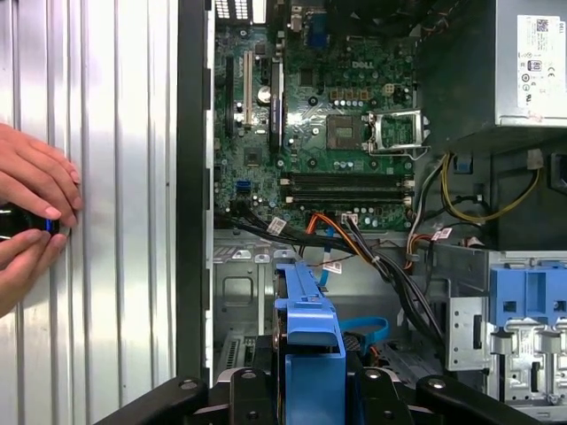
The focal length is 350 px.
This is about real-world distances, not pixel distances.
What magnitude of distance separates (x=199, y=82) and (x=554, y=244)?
369 millimetres

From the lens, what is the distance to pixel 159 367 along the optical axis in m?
0.43

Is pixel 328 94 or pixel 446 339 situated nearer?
pixel 446 339

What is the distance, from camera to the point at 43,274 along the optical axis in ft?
1.39

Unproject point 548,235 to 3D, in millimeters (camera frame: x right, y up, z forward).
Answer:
(273, -20, 355)

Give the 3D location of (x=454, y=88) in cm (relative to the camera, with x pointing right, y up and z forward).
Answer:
(17.5, 13.0, 35.3)

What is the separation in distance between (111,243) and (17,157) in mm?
135

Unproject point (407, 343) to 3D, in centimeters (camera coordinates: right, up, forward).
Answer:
(16.0, -16.1, 44.1)

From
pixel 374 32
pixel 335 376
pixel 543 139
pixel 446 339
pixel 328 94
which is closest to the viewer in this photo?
pixel 335 376

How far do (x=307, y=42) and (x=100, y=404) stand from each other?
0.51m

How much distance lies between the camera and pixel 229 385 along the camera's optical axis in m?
0.11

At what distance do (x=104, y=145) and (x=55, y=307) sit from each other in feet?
0.68

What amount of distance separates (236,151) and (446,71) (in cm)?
24.6

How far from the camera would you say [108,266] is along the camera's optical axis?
0.43 metres

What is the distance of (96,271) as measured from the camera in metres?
0.43

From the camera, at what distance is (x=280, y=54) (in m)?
0.37

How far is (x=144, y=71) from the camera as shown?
1.412 ft

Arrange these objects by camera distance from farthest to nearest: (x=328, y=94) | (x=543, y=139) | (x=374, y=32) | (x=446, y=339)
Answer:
(x=328, y=94) > (x=374, y=32) > (x=543, y=139) > (x=446, y=339)

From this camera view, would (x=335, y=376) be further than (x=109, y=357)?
No

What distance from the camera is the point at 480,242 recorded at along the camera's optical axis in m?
0.38

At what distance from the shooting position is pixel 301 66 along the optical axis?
1.389 ft

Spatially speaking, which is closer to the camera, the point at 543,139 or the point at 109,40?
the point at 543,139

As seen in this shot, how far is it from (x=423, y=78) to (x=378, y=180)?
133 millimetres
